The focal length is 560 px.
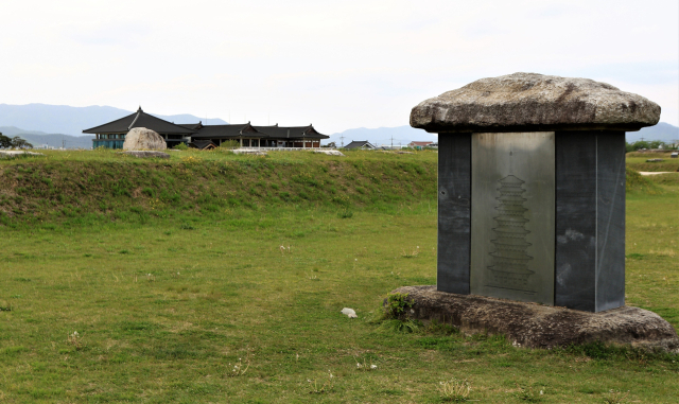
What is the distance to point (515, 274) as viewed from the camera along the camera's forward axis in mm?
8828

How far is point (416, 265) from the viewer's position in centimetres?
1453

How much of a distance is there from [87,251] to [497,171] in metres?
11.9

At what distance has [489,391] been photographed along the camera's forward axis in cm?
592

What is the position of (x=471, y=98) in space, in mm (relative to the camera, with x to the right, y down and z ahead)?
(2100, -1653, 8977)

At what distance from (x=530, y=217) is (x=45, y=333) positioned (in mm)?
7315

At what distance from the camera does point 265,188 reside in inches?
1035

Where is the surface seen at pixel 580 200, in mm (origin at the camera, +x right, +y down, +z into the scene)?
(3491, -15, 8164)

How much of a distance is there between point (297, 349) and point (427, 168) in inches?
1138

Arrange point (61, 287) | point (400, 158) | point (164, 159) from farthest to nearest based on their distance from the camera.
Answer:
point (400, 158), point (164, 159), point (61, 287)

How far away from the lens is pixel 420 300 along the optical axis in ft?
29.9

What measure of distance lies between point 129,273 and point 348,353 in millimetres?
7378

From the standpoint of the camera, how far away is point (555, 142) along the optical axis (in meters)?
8.38

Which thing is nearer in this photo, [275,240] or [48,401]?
[48,401]

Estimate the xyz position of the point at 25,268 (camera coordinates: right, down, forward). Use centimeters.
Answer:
(-737, 157, 1327)

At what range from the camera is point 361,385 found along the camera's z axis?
6195 mm

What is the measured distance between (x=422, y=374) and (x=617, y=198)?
162 inches

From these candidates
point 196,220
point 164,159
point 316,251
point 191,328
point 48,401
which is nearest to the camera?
point 48,401

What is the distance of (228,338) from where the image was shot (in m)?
8.15

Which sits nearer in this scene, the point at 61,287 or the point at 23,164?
the point at 61,287

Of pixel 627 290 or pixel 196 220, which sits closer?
pixel 627 290

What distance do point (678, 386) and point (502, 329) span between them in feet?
7.65

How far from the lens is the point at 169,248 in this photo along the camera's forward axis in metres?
16.5
